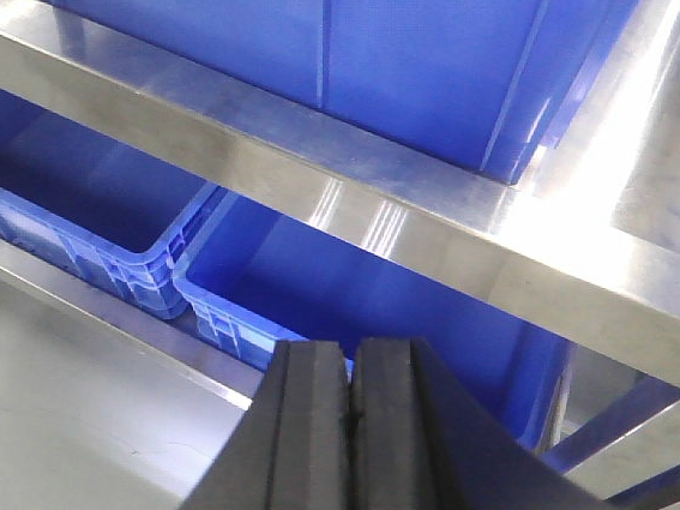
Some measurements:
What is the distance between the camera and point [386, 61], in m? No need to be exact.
Looks like 0.30 metres.
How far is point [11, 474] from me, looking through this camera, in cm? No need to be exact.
Estimated at 105 centimetres.
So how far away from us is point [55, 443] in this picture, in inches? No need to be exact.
42 inches from the camera.
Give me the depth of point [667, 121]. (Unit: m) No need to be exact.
Estimated at 0.37 metres.
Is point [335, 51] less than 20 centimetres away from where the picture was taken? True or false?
false
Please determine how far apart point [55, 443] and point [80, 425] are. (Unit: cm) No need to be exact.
The distance is about 5 centimetres.
